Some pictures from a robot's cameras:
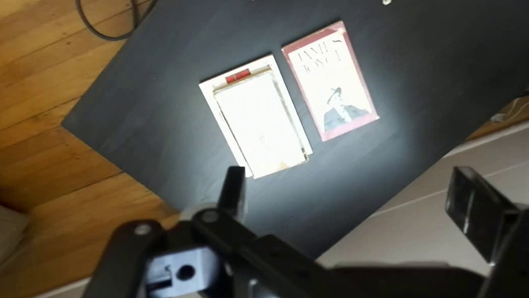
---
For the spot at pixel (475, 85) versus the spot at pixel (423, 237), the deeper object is the spot at pixel (423, 237).
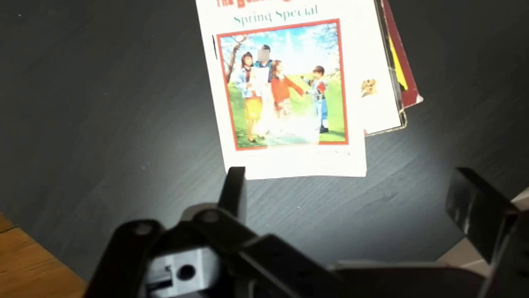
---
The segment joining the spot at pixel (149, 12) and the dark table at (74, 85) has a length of 4.2 inches.
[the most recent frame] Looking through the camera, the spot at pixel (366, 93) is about 14.6 inches away.
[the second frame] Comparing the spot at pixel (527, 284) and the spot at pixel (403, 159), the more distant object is the spot at pixel (403, 159).
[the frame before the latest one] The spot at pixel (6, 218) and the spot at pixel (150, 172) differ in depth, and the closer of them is the spot at pixel (150, 172).
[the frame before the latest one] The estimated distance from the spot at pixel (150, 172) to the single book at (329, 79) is 14.5 inches.
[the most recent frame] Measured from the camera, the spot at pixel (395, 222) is 16.1 inches away.
